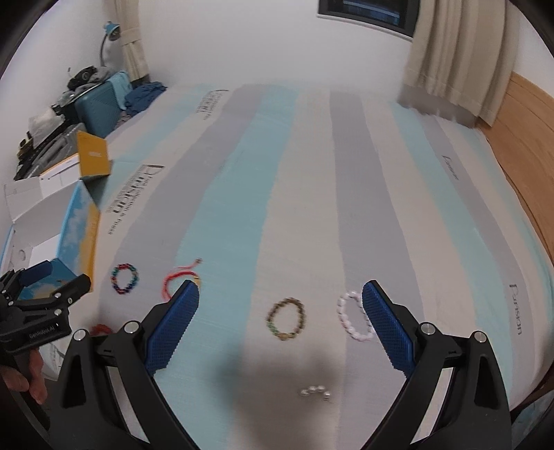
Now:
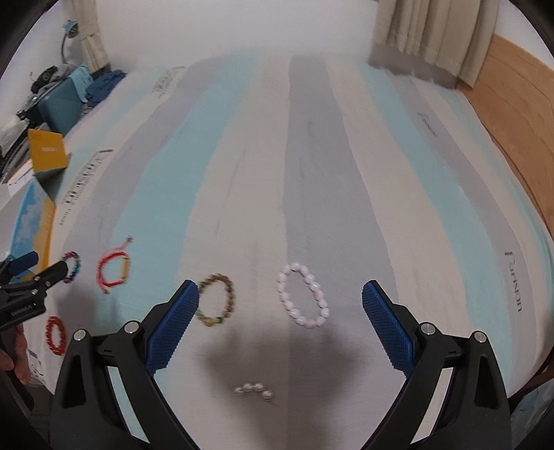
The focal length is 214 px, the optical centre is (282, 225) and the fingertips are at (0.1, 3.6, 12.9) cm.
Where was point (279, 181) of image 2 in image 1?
[334, 219]
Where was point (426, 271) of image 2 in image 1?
[445, 299]
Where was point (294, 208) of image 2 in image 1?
[349, 245]
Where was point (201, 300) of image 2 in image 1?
[276, 319]
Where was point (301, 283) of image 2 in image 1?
[355, 307]
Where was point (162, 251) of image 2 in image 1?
[235, 275]
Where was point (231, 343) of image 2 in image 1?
[300, 353]
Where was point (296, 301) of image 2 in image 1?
[352, 321]
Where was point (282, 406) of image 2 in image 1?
[338, 404]
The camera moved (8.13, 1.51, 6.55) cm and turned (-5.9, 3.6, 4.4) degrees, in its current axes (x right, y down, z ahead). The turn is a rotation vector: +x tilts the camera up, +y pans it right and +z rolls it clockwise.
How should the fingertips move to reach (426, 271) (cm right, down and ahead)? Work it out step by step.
Same point in image 1: (445, 299)
Lens distortion: too large to triangulate
Depth ~ 27.3 cm
Right of the camera ~ 22.5 cm
Down from the camera ~ 7.2 cm
From the fingertips = (right, down, depth) - fingertips = (22.5, 7.2, 27.3) - (0.1, 3.6, 12.9) = (22.4, 3.6, 14.4) cm
Would the fingertips close on that exact spot? no
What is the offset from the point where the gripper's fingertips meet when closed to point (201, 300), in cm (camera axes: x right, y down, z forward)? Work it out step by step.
Same point in image 1: (276, 319)
Lens distortion: too large to triangulate
Depth ~ 24.0 cm
Right of the camera ~ -10.0 cm
Down from the camera ~ 9.4 cm
From the fingertips = (right, down, depth) - fingertips = (-10.0, 9.4, 24.0) - (0.1, 3.6, 12.9) = (-10.1, 5.8, 11.1) cm
Would the fingertips close on that exact spot? no
